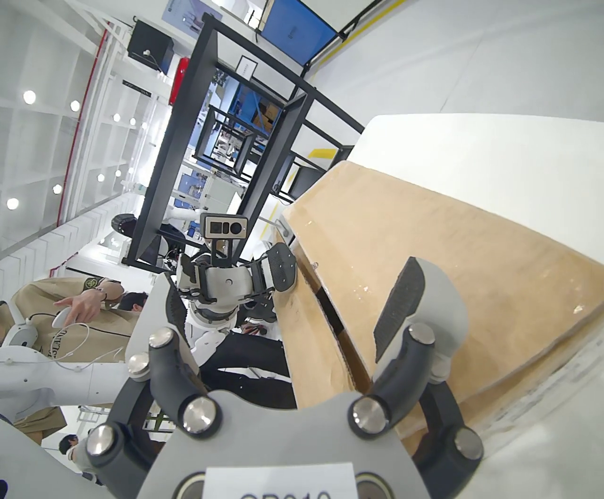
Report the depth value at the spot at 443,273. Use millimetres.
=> Its depth is about 83 millimetres.
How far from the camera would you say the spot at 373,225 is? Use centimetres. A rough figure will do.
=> Depth: 20 centimetres.
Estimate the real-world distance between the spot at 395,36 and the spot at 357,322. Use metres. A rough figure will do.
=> Straight line: 2.50 metres.
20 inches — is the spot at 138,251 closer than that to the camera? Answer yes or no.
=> no
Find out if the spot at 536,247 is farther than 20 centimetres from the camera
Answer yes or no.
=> no
